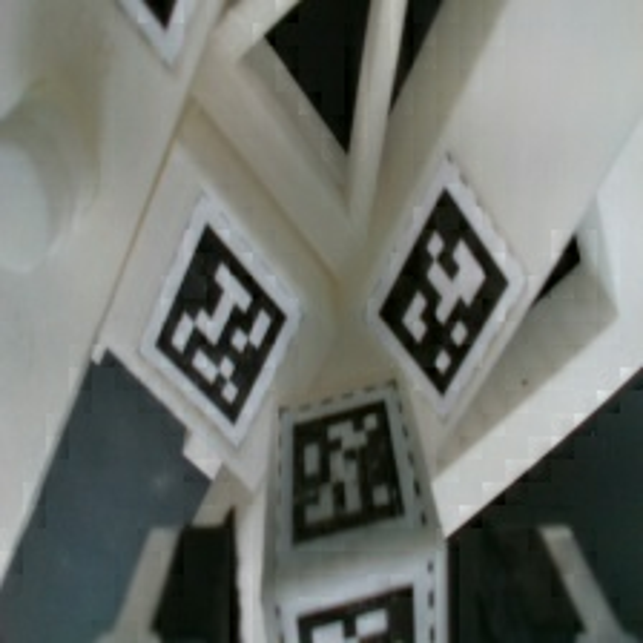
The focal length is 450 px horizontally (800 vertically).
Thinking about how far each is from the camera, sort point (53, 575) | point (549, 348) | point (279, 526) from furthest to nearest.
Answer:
point (53, 575) → point (549, 348) → point (279, 526)

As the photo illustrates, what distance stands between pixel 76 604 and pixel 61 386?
0.625ft

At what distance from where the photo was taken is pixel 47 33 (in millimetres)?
76

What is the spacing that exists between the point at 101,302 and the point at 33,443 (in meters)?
0.03

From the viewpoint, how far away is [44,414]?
97 mm

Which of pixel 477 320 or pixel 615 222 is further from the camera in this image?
pixel 615 222

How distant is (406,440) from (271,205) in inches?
1.52

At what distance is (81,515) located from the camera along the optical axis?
23.2 cm

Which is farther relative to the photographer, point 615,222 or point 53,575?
point 53,575

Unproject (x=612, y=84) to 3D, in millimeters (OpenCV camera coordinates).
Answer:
(54, -25, 85)

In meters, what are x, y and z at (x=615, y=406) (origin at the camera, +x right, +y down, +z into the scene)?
(0.147, 0.026, 0.231)

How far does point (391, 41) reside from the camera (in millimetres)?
87

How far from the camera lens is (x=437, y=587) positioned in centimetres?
7.5

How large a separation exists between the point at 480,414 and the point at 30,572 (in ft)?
0.77

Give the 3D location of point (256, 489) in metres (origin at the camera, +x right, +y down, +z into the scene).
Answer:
(-0.016, 0.023, 0.106)

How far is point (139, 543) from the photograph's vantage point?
0.24 m

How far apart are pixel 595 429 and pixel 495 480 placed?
74 millimetres

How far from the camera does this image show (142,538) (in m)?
0.24

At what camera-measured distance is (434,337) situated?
98 millimetres

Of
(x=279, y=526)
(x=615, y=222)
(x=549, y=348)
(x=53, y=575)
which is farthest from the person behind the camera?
(x=53, y=575)

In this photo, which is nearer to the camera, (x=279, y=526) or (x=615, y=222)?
(x=279, y=526)

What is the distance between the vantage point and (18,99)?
0.256 feet

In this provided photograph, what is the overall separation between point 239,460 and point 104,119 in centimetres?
4.9
